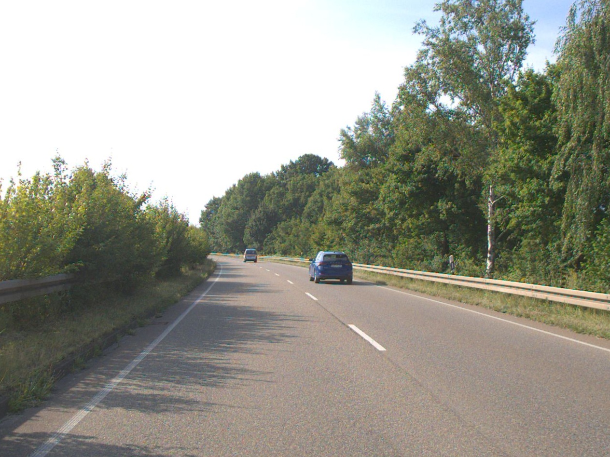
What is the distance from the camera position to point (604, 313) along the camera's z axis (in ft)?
50.8

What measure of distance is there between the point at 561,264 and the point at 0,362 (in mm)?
23084

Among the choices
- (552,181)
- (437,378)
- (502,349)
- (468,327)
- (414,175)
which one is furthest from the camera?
(414,175)

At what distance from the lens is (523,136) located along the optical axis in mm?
26895

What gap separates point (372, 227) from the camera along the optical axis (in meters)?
53.7

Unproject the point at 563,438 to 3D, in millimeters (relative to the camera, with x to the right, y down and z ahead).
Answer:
(2131, 1654, 6489)

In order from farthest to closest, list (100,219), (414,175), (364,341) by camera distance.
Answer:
(414,175) > (100,219) > (364,341)

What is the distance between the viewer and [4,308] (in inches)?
440

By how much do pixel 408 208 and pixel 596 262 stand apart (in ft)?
48.7

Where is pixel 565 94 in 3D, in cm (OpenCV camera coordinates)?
(733, -359, 2230)

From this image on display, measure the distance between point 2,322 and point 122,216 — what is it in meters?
8.06

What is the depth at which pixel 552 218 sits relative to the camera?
26030 mm

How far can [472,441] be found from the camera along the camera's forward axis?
6307 mm

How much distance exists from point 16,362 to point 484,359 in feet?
20.8

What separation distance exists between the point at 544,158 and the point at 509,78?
297 inches

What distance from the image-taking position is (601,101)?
21.8 m

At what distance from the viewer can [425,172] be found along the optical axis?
125ft

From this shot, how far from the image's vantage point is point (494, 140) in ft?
105

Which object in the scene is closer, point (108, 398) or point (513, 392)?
point (108, 398)

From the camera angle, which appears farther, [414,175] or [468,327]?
[414,175]

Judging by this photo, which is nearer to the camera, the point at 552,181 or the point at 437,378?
the point at 437,378

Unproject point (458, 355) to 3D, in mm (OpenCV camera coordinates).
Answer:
(2286, 1799, 11659)

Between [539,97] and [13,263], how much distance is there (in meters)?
20.9
